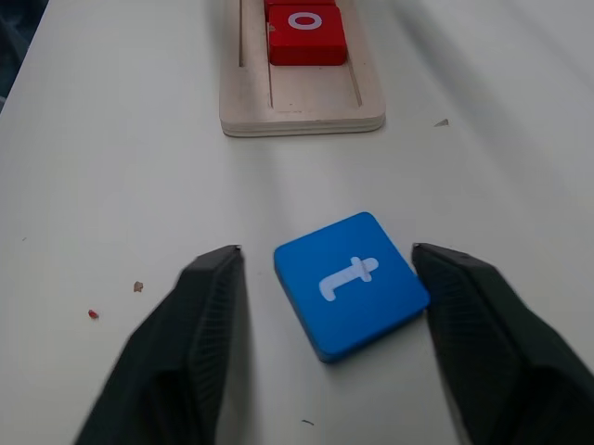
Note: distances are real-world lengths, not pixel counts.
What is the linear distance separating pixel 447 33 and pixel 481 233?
108 millimetres

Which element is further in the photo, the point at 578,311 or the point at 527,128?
the point at 527,128

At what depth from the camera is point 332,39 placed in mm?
143

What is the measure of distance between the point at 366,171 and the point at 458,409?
74 mm

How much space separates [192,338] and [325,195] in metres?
0.068

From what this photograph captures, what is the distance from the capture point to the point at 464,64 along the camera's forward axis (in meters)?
0.156

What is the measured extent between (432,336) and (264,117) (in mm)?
87

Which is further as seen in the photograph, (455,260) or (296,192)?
(296,192)

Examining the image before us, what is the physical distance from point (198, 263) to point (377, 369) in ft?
0.170

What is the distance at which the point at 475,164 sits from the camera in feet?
0.414

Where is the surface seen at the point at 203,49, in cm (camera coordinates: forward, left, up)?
(15.7, 3.8, 7.5)

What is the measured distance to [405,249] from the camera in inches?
4.23

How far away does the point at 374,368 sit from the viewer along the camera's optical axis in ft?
0.293

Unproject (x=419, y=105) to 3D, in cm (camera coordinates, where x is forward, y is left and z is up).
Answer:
(14.1, -5.0, 4.6)

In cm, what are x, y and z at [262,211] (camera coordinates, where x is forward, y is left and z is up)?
(11.4, 0.9, 0.3)

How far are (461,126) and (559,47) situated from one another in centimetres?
7.9

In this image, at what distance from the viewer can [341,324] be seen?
0.084 meters

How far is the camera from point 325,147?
0.129m

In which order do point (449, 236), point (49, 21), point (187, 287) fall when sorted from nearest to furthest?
point (187, 287) < point (449, 236) < point (49, 21)

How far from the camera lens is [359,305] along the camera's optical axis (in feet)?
0.284

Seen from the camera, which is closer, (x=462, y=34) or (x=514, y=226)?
(x=514, y=226)

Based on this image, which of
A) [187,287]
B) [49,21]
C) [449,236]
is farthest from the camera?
[49,21]

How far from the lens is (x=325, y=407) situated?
0.277 ft
